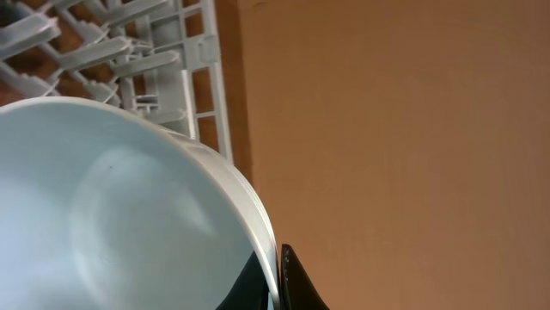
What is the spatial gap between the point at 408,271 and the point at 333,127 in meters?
0.28

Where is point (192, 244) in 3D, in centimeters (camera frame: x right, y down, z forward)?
(-3.4, 3.9, 11.9)

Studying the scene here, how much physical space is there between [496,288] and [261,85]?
0.51 metres

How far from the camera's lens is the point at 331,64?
1.619 feet

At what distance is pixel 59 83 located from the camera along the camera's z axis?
23.0cm

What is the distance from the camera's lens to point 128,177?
11.5cm

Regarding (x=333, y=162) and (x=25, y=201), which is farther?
(x=333, y=162)

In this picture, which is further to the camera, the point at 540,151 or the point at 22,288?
the point at 540,151

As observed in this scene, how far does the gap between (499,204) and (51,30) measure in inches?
21.72

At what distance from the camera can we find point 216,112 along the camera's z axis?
30.2 cm

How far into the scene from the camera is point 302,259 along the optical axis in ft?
1.76

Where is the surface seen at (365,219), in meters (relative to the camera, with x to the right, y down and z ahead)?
(0.164, 0.114, 0.489)

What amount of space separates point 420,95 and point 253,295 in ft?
1.54

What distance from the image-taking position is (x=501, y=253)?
0.42 meters

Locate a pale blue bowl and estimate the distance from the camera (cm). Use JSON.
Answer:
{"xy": [112, 214], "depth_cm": 12.0}

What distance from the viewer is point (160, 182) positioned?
11.5 centimetres

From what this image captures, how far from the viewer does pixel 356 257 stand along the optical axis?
49.9 centimetres
